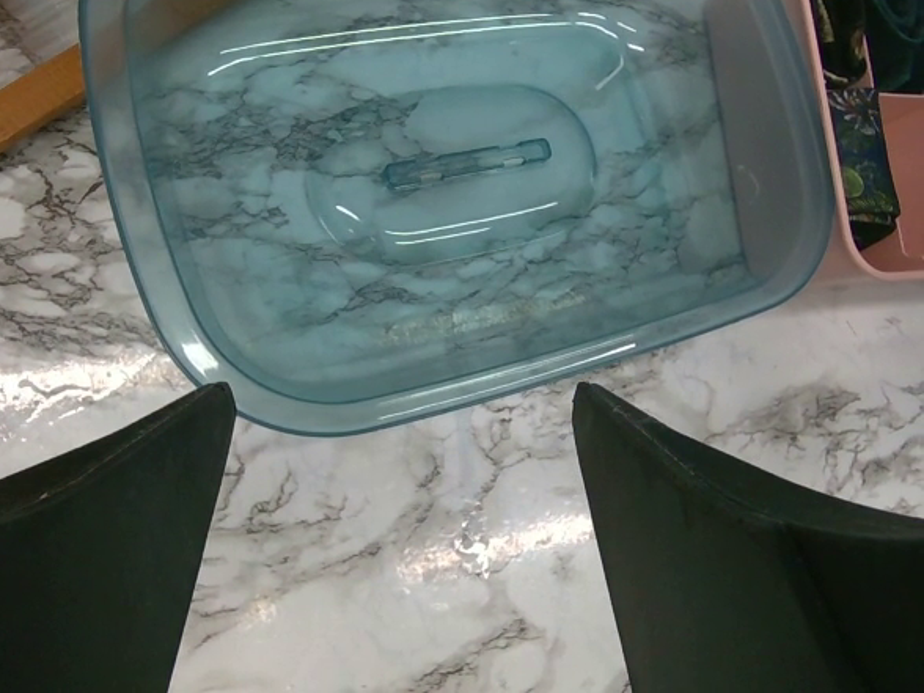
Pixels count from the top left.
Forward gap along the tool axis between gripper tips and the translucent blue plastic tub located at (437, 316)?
About 14.5 cm.
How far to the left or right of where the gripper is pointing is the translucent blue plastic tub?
Something like 1.3 cm right.
